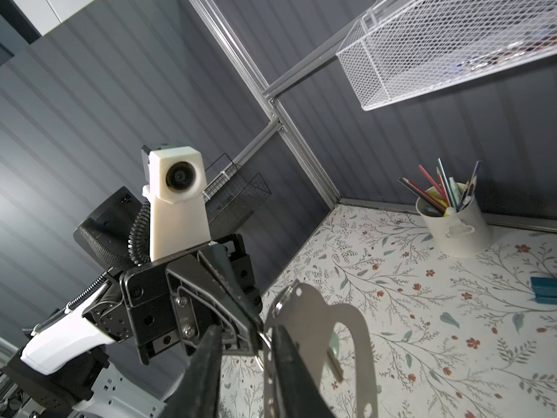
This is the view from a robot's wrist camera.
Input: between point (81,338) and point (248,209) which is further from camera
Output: Point (248,209)
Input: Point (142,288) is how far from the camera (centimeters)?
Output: 14.6 cm
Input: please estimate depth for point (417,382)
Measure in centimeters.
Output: 43.8 cm
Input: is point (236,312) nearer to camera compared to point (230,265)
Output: Yep
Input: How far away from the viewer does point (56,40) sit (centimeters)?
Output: 52.0 cm
